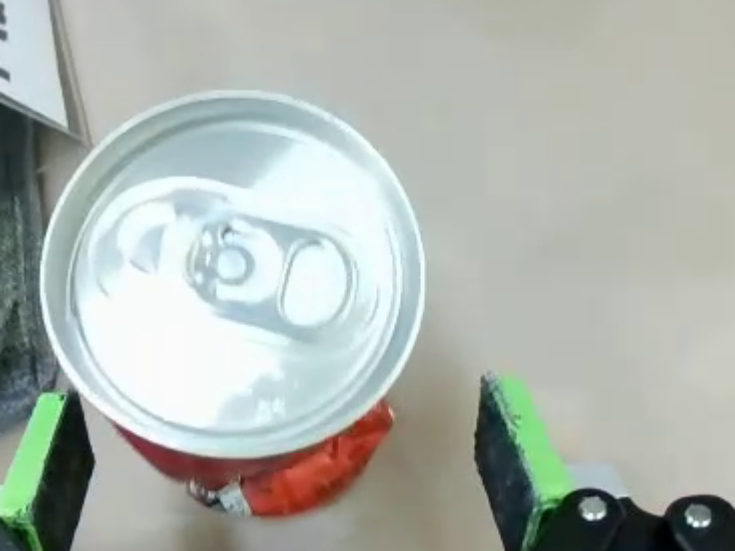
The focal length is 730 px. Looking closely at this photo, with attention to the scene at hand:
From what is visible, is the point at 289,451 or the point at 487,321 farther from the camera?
the point at 487,321

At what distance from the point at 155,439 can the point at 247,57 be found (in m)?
0.19

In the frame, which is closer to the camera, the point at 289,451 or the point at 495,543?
the point at 289,451

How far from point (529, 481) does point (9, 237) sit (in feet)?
0.62

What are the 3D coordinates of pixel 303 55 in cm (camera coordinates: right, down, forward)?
(-2.2, -7.8, 24.8)

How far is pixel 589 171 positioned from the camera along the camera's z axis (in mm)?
220

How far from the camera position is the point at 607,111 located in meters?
0.23

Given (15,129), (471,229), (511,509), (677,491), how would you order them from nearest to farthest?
1. (511,509)
2. (677,491)
3. (471,229)
4. (15,129)

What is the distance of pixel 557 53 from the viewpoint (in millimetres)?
235

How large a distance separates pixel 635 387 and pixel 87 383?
158 mm

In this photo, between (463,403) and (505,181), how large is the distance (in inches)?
2.74

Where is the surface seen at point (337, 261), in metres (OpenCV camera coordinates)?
(-0.004, -0.002, 0.098)

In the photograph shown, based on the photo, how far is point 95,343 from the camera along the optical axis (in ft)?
0.30

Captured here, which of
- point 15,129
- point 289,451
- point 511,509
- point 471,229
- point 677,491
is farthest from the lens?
point 15,129

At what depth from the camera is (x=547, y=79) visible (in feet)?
0.76

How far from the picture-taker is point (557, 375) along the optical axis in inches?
7.93

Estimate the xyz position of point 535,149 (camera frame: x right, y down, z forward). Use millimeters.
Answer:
(54, -39, 225)

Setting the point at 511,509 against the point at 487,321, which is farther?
the point at 487,321

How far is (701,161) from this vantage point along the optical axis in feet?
0.71

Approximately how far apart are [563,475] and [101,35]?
24.3 cm

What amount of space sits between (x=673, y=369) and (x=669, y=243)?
38mm

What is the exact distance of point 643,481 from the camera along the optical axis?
188 millimetres

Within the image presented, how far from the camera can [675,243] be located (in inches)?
8.22
